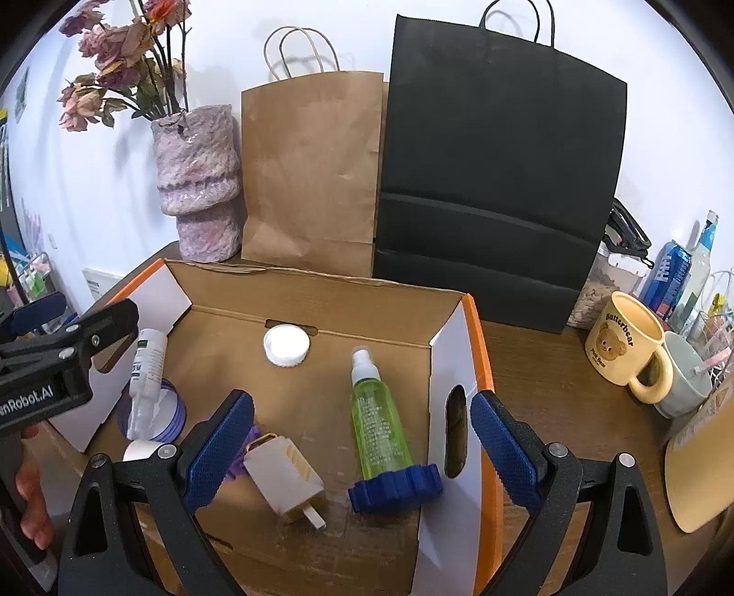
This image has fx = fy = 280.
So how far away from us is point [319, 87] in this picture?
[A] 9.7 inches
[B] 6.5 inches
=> A
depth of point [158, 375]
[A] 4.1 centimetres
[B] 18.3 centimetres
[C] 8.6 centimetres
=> B
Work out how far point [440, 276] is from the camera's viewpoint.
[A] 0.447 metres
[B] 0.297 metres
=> B
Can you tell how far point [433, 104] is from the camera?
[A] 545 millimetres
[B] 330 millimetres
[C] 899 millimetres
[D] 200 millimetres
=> D
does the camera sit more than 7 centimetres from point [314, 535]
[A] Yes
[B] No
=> A
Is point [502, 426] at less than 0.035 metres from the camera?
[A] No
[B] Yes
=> A
